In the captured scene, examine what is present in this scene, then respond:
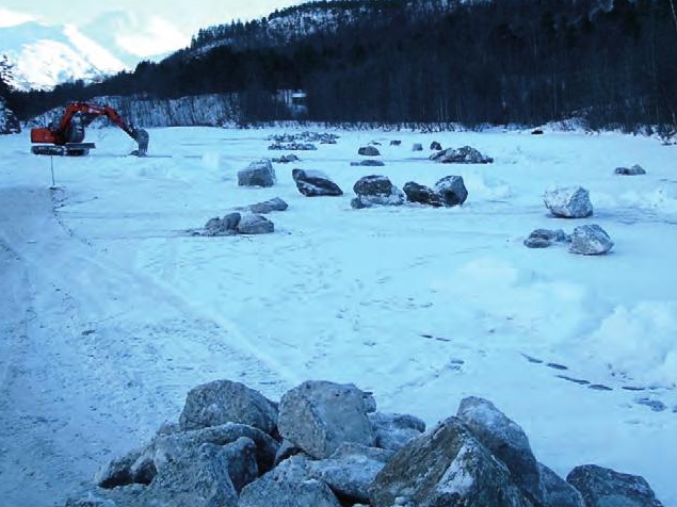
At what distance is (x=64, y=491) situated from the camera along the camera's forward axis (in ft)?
13.2

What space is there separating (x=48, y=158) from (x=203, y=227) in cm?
1953

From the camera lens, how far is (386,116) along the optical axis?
60.6m

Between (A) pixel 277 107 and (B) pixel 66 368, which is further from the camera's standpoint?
(A) pixel 277 107

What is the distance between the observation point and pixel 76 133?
3158cm

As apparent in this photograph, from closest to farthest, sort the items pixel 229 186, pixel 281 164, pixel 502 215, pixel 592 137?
pixel 502 215 < pixel 229 186 < pixel 281 164 < pixel 592 137

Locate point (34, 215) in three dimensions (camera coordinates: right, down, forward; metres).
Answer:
(-6.26, -0.78, 14.12)

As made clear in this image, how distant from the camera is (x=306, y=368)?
19.1 ft

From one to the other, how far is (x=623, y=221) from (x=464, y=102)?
141ft

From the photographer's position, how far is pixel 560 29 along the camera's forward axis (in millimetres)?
59685

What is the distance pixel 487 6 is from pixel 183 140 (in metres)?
49.4

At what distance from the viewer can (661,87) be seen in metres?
32.0

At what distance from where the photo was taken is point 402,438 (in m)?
3.86

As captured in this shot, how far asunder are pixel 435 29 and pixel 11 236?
232ft

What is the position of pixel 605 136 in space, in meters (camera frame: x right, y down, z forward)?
(12.45, -5.45, 32.06)

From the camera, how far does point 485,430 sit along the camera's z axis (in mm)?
3242

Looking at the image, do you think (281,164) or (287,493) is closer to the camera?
(287,493)

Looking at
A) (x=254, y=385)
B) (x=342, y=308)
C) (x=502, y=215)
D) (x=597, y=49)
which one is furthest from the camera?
(x=597, y=49)

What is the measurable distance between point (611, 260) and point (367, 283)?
3394 mm

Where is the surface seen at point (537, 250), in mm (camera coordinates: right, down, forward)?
(2833, -38, 9747)

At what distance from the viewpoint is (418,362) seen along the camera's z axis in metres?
5.91

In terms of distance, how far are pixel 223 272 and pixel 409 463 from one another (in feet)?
21.3
